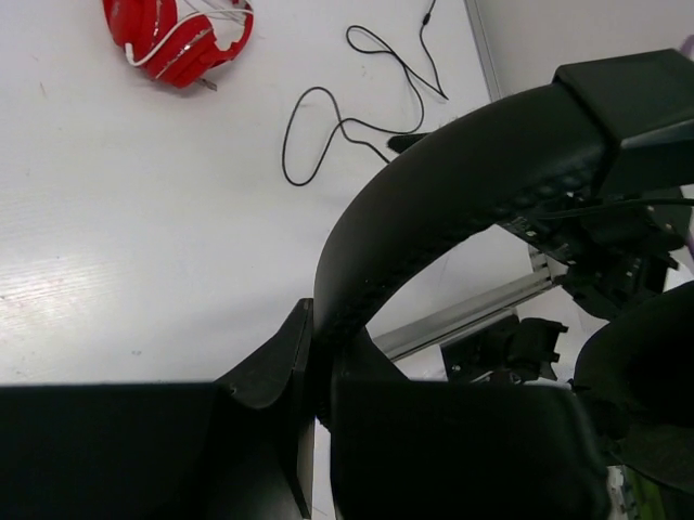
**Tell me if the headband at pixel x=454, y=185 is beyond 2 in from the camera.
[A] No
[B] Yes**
B

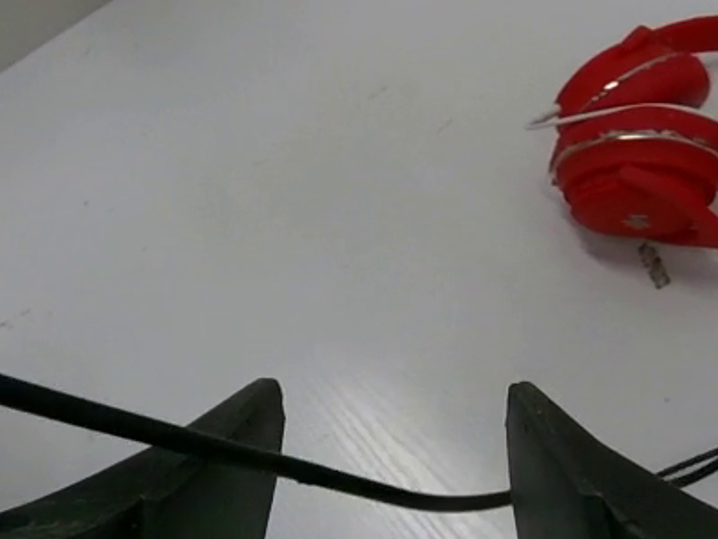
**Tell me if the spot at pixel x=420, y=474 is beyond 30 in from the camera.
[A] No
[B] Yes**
A

